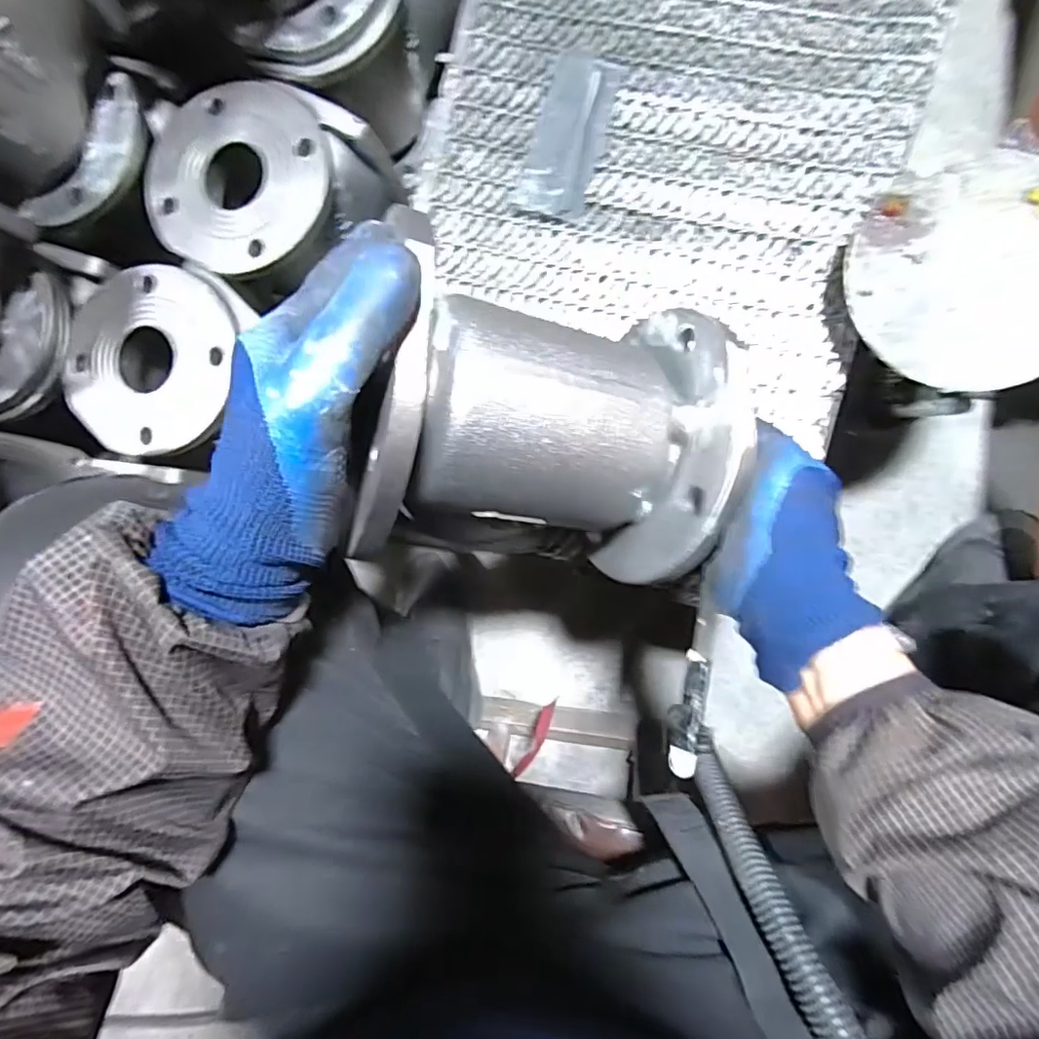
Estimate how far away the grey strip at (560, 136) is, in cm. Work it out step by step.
Edge pixels: (594, 58), (543, 217)
Real size ≈ 14.0 cm
Apparent size = √((594 - 543)² + (217 - 58)²) = 167 px
Focal length ≈ 550 px
Depth = focal length · real size / apparent size = 550 · 14.0 / 167 = 46.1 cm
